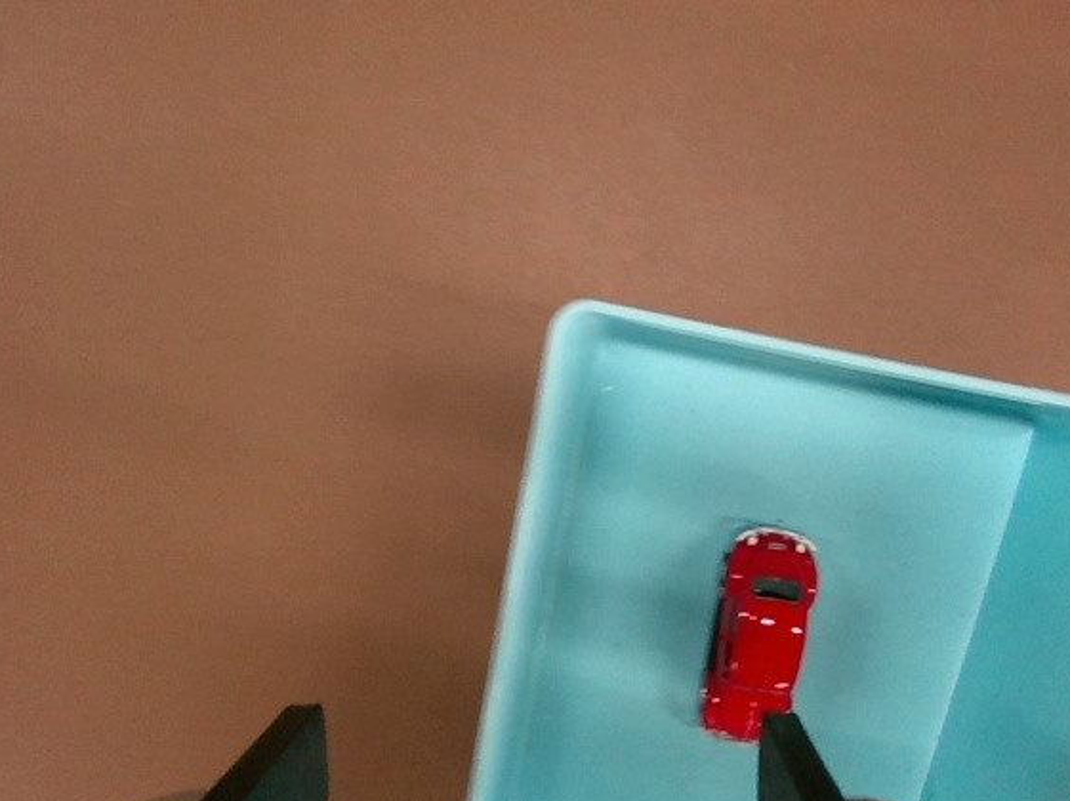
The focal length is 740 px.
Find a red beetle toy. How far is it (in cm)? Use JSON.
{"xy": [769, 595], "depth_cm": 35.2}
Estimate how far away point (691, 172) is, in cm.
34.9
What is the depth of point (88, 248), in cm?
37.4
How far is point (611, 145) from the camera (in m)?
0.349
